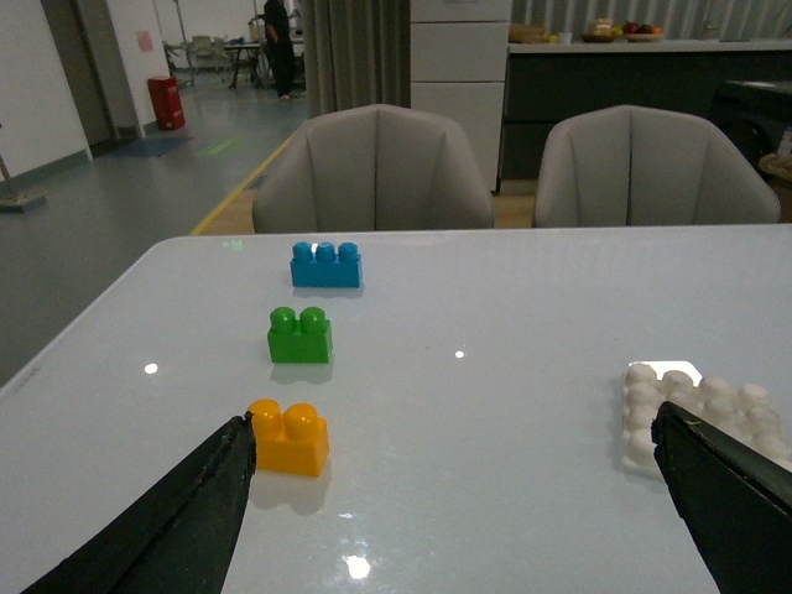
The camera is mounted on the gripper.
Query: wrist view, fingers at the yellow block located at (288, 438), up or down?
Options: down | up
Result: down
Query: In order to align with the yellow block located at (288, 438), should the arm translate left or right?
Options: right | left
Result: left
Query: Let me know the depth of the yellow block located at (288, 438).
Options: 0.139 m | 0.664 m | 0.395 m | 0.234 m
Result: 0.395 m
